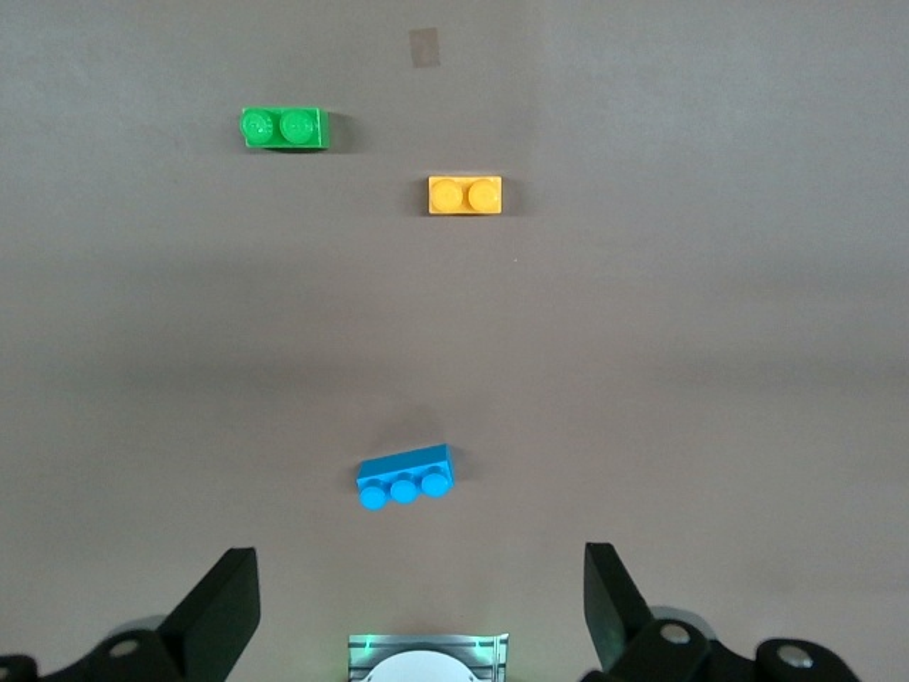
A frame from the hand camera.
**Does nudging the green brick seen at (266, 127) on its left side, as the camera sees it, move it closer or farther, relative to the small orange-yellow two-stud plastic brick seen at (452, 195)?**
closer

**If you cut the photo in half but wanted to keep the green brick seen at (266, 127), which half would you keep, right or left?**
left

